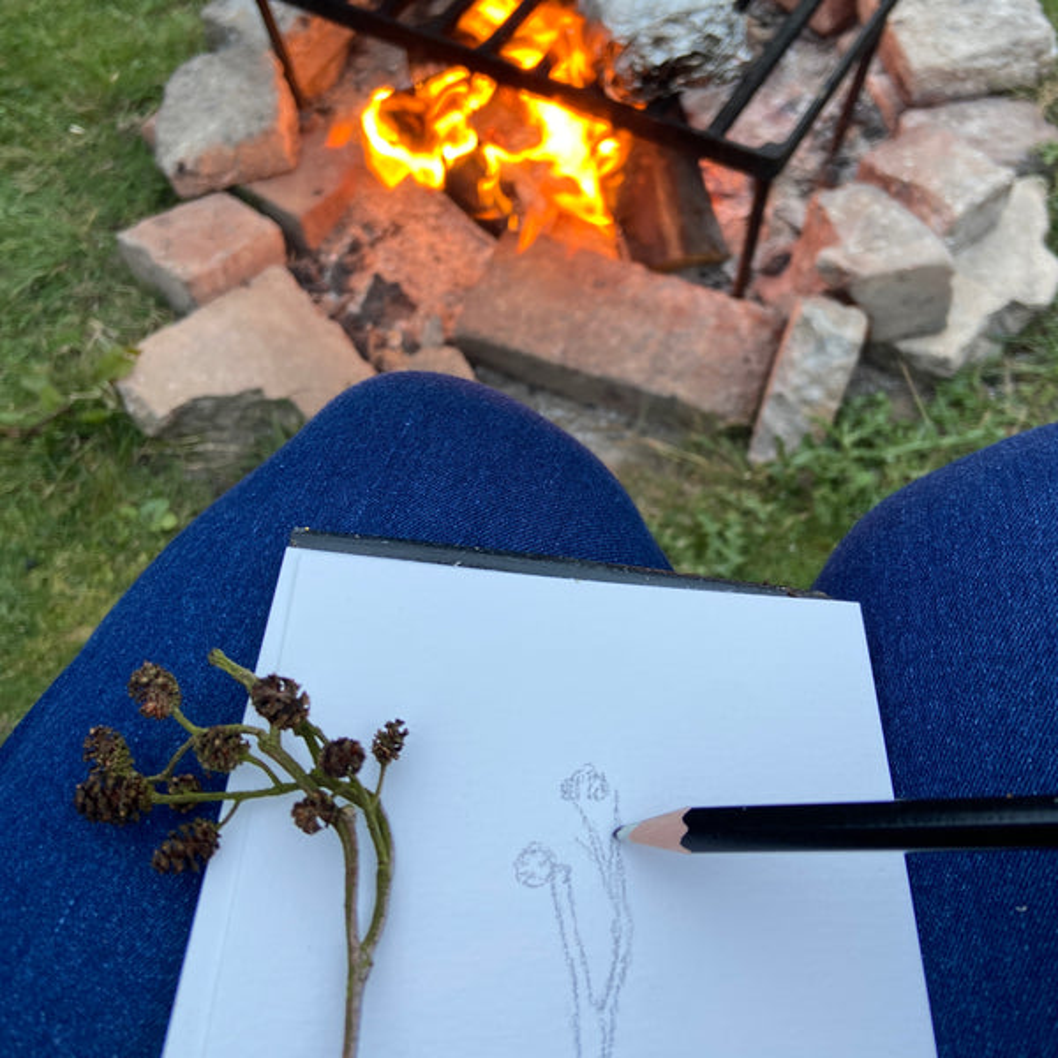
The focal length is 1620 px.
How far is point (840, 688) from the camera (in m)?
0.435
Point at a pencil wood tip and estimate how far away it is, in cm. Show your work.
Position in the image: (656, 831)
Edge pixels: (614, 834), (686, 829)
Size in the image = sqrt((686 - 614)**2 + (834 - 829)**2) = 72 px
Actual size ~ 1.7 cm
Depth = focal length * actual size / size in the image = 1620 * 1.7 / 72 = 38.2 cm
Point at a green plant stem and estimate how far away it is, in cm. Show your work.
Position in the image: (381, 871)
Edge pixels: (372, 956), (379, 801)
Size in the image = sqrt((379 - 372)**2 + (956 - 801)**2) = 155 px
Actual size ~ 3.7 cm
Depth = focal length * actual size / size in the image = 1620 * 3.7 / 155 = 38.7 cm
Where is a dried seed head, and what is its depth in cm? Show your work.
Position in the image: (113, 797)
Edge pixels: (74, 797), (149, 797)
Size in the image = 149 - 74 = 75 px
Actual size ~ 1.8 cm
Depth = focal length * actual size / size in the image = 1620 * 1.8 / 75 = 38.9 cm
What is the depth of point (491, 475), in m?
0.495
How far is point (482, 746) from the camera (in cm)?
41.1
